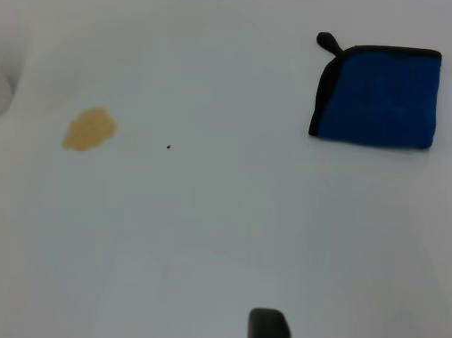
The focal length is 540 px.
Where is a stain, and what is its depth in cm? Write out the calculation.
Location: (94, 124)
Endpoints: (64, 149), (109, 115)
Size in pixels = sqrt((109 - 64)^2 + (149 - 115)^2) = 56 px
Real size: about 6.2 cm
Distance from the camera = focal length * real size / size in pixels = 540 * 6.2 / 56 = 59.8 cm
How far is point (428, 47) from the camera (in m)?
0.57
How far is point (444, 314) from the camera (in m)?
0.45
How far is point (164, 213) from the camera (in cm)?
53.7
